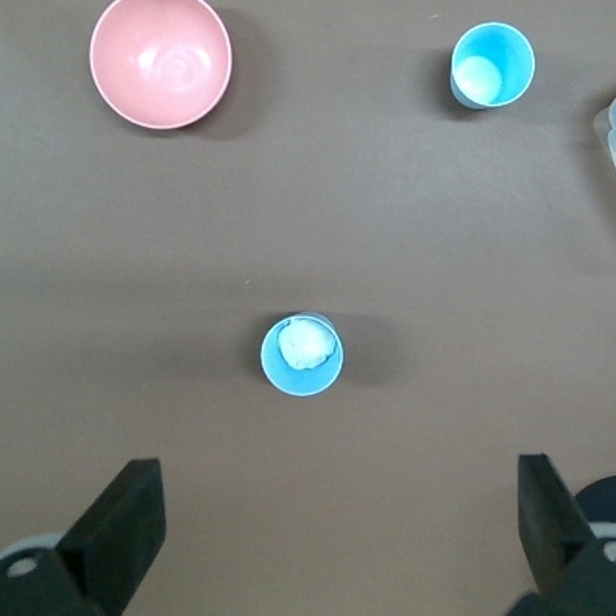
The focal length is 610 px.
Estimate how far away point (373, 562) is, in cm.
67.0
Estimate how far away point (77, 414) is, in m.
0.648
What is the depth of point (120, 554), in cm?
12.5
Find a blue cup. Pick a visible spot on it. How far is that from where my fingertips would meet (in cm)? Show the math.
Where the fingertips would meet: pixel (342, 463), depth ≈ 16.4 cm
Blue cup: pixel (492, 55), depth ≈ 61.9 cm
Forward = object depth - fingertip depth = 61.9 - 16.4 = 45.5 cm
Right of the fingertips ≈ 12.3 cm
Down from the fingertips ≈ -25.4 cm
Distance = √(forward² + right² + down²) = √(45.5² + 12.3² + (-25.4)²) = 53.5 cm
